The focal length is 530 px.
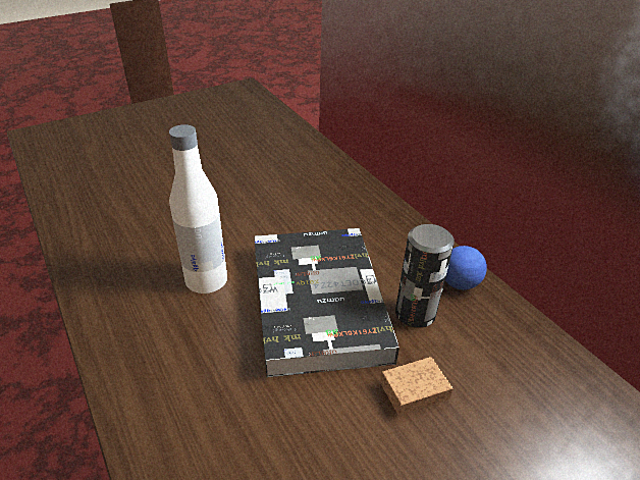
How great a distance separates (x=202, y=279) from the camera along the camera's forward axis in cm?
71.3

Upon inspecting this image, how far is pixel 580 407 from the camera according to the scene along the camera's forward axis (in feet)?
1.98

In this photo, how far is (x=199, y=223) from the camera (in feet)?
2.15

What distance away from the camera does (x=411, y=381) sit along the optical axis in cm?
59.6

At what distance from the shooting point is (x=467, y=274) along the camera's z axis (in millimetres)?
709

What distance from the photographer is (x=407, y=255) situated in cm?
63.4

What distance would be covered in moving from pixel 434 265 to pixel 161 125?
730 mm

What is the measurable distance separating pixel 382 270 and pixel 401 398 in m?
0.24

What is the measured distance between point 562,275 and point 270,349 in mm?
571

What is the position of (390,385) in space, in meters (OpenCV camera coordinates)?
(0.079, 0.163, 0.591)

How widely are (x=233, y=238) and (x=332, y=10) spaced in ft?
2.39

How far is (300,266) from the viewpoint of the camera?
2.392ft

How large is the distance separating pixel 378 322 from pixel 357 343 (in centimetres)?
4.5

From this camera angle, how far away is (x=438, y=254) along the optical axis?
1.991 feet

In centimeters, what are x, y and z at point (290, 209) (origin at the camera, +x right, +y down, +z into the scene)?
(-4.9, -5.1, 88.8)

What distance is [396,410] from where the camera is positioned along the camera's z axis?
58.7 cm

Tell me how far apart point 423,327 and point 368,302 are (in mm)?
81

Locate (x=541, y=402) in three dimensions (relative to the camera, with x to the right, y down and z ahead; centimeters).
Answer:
(25.2, 18.5, 60.7)
